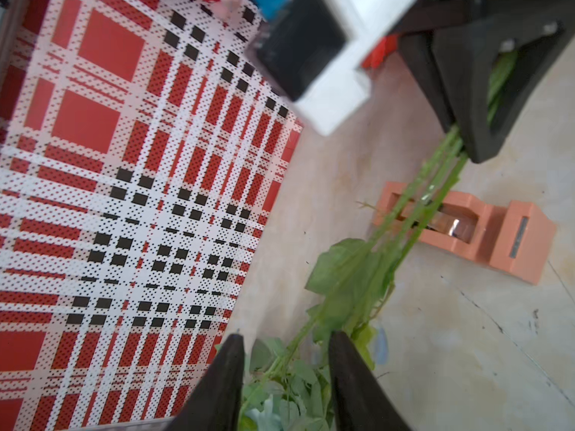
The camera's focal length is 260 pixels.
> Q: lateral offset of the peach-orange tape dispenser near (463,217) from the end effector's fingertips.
right by 14.2cm
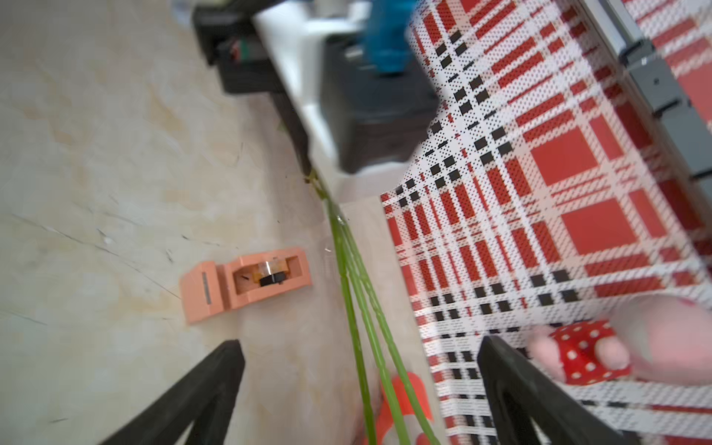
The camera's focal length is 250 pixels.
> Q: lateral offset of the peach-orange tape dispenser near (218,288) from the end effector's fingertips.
left by 12.3cm
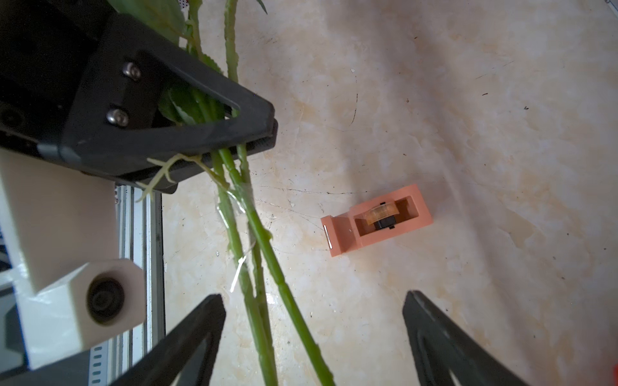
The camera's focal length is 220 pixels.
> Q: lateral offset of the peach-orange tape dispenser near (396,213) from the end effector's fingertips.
right by 9.2cm
